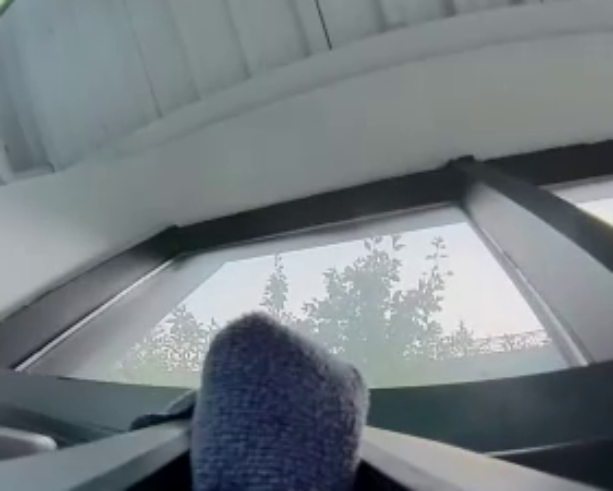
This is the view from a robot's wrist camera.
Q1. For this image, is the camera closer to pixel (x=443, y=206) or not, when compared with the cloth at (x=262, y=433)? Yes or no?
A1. No.

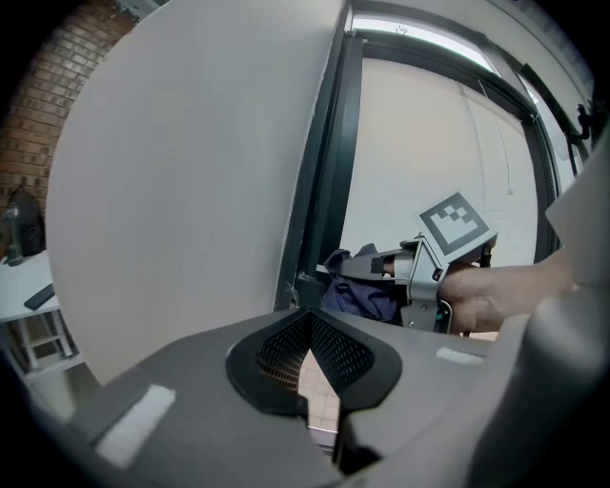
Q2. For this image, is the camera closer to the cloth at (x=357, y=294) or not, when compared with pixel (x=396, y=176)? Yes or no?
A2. Yes.

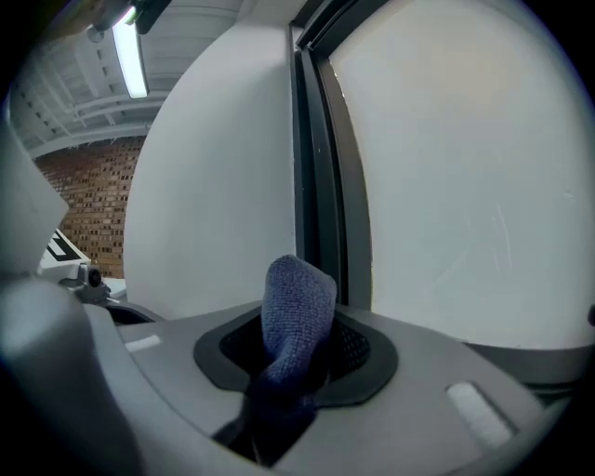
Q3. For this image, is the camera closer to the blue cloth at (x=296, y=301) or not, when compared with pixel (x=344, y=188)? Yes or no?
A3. Yes.

